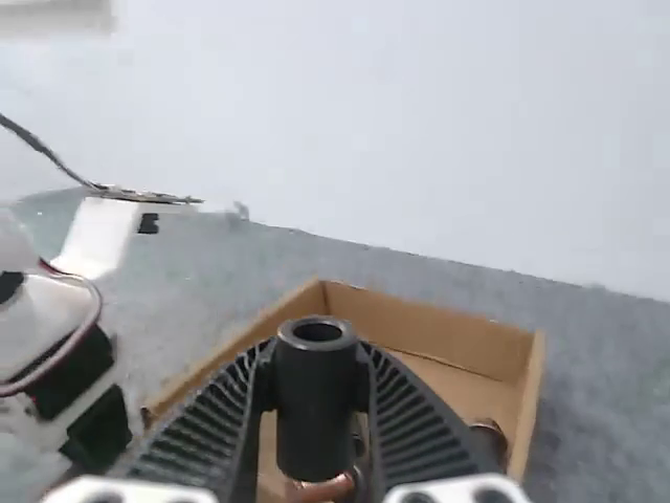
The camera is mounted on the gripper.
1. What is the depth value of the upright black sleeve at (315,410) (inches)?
~4 inches.
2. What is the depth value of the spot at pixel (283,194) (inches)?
~20 inches.
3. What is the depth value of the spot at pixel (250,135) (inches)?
~19 inches.
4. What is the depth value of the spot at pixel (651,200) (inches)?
~14 inches.
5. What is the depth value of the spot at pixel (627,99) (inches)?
~13 inches.
